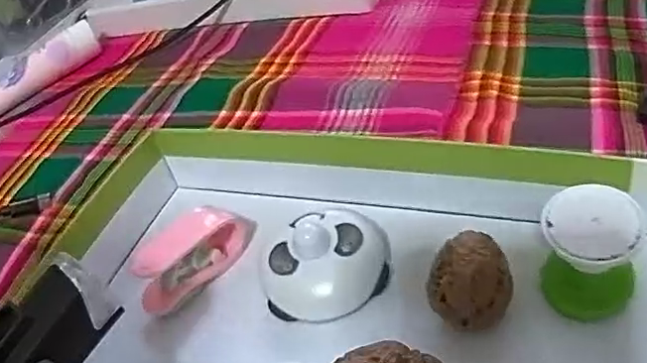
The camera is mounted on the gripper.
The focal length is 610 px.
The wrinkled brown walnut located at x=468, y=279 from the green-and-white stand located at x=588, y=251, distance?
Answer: Roughly 0.037 meters
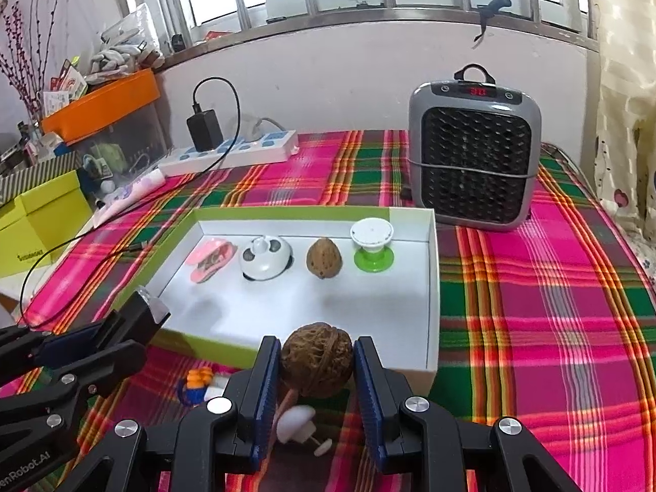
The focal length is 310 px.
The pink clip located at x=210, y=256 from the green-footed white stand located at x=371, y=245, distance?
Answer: Roughly 0.140 meters
